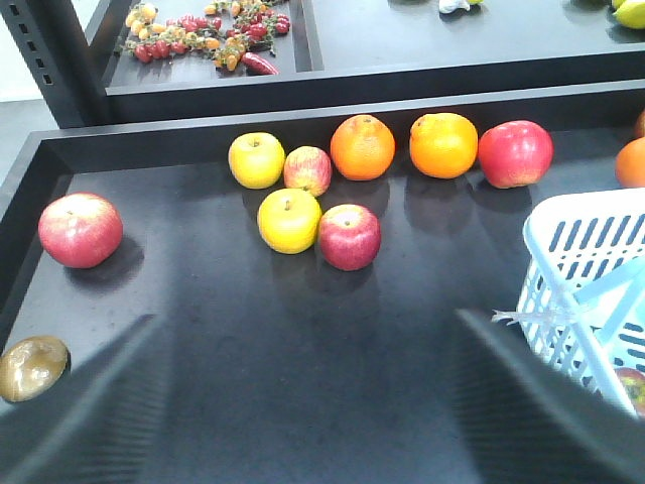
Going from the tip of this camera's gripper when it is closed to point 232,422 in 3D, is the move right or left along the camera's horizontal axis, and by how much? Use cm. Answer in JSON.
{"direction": "left", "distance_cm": 7.6}

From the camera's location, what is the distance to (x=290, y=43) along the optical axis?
3.397 feet

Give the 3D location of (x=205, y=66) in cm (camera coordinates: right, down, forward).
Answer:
(-20.6, -29.9, 98.0)

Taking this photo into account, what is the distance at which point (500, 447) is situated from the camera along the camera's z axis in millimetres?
94

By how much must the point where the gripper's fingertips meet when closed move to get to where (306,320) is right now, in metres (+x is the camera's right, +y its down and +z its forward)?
(-0.004, 0.085, 0.447)

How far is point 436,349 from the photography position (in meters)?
0.535

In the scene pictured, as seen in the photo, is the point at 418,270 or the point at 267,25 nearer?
the point at 418,270

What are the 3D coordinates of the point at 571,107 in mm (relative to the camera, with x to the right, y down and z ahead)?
(393, -168, 756)

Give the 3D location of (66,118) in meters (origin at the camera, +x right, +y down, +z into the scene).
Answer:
(-0.356, -0.147, 0.733)

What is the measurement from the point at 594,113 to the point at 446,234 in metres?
0.334

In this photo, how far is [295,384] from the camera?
0.513 metres

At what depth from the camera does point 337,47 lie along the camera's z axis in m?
1.003

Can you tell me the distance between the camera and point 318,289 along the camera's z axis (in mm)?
597

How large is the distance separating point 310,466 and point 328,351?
0.117m

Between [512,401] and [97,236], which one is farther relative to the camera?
[97,236]

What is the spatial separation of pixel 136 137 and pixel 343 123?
0.302 m

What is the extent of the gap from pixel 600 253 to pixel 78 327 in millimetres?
572

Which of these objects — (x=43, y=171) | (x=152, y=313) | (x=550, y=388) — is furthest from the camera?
(x=43, y=171)

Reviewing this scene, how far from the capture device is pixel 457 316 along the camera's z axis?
0.563 meters

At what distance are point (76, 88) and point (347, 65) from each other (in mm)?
483

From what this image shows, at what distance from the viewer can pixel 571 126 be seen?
2.564 feet

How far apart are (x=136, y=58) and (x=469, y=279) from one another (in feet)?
2.566

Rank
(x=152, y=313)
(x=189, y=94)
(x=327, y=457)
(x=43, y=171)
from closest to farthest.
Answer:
(x=327, y=457), (x=152, y=313), (x=43, y=171), (x=189, y=94)

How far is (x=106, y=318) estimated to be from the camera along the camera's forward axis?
0.581m

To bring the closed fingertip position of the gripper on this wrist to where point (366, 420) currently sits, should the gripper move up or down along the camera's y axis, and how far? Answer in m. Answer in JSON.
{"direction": "down", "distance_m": 0.165}

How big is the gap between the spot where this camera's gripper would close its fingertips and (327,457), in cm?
39.2
